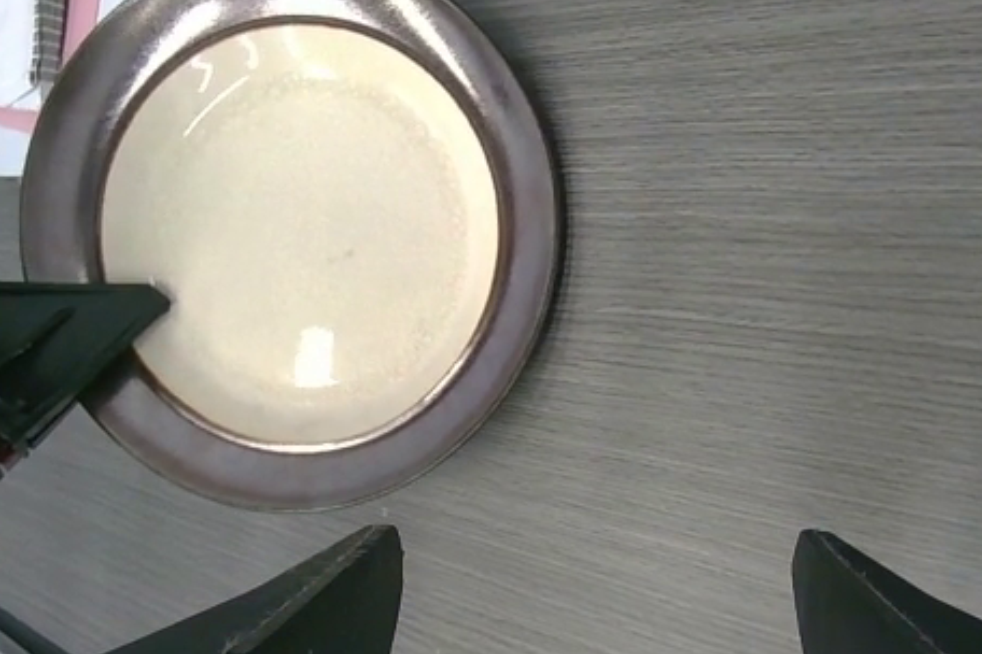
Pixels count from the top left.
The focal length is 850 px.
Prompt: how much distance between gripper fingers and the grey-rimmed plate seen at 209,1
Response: 31.0 cm

